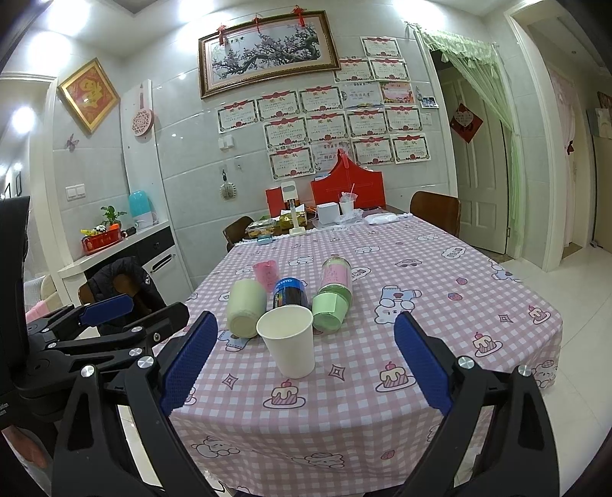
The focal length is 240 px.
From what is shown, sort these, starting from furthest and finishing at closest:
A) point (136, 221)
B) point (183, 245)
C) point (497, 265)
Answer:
point (183, 245)
point (136, 221)
point (497, 265)

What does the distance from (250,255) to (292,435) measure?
715 millimetres

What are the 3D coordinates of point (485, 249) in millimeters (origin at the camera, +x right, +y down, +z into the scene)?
(1961, 11, 2026)

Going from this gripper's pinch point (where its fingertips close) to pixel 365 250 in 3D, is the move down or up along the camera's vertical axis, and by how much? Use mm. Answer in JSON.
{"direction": "up", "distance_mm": 31}

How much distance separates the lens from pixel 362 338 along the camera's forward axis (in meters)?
0.350

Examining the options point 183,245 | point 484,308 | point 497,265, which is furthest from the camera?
point 183,245

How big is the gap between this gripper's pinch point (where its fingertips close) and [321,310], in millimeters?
247

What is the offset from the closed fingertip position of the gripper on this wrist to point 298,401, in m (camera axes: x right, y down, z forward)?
(-0.010, 0.156, 0.124)

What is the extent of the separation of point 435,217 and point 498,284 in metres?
0.671

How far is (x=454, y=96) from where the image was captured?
171.3 centimetres

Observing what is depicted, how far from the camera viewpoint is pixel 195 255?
163.6 centimetres

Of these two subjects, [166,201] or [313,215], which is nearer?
[313,215]

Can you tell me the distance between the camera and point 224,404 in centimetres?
25.5

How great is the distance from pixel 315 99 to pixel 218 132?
0.674 metres

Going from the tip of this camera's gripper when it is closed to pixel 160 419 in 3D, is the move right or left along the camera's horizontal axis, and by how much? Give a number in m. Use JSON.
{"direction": "left", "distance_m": 0.042}

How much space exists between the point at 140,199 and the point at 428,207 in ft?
6.032

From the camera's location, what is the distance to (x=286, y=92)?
1297 millimetres

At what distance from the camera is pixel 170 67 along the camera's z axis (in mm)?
1178

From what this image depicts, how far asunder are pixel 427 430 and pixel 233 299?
15.01 inches

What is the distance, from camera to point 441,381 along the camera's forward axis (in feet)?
0.220

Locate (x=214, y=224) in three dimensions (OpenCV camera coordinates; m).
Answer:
(-0.637, -0.168, 1.567)

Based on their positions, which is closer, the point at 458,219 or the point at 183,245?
the point at 458,219

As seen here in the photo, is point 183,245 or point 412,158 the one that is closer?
point 412,158

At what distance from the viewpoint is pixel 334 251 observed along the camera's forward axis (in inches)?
29.73

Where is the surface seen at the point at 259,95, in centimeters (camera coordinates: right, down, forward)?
(-30.4, -101.7, 130.0)

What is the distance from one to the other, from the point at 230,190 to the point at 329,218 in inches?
29.70

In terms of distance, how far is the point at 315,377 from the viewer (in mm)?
291
